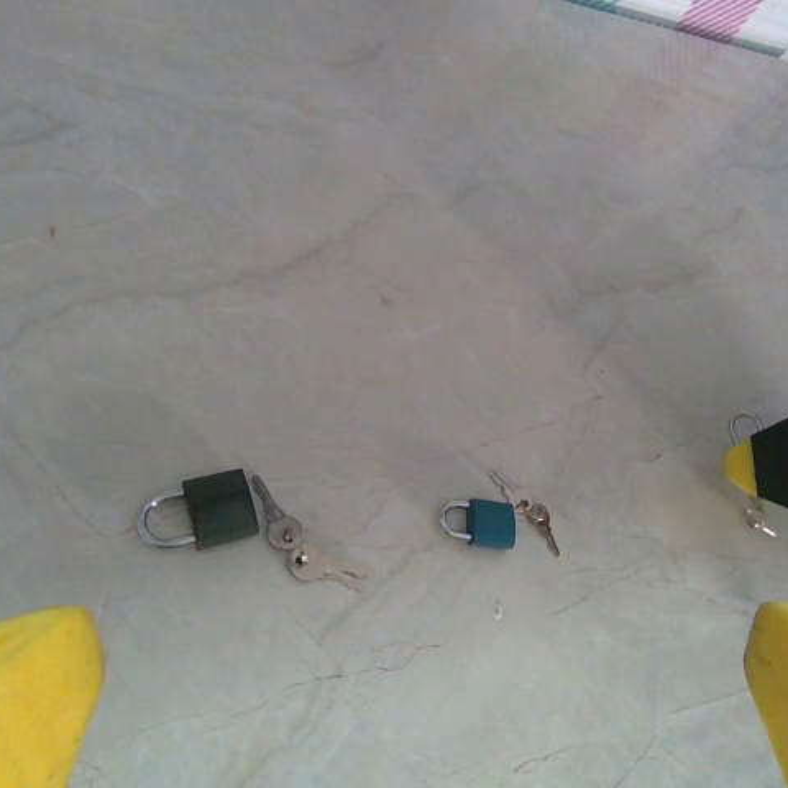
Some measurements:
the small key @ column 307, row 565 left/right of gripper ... left
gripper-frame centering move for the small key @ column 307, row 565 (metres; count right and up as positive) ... -0.05, -0.13
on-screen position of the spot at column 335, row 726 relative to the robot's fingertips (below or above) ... below
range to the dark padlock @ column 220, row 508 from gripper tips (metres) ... 0.22
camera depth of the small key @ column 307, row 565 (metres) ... 0.30
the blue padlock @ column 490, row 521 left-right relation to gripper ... right
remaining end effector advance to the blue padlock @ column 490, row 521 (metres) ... 0.21
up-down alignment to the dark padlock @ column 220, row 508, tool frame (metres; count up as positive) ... -0.10
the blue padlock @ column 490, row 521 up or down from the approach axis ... down
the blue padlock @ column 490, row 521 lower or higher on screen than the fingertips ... higher
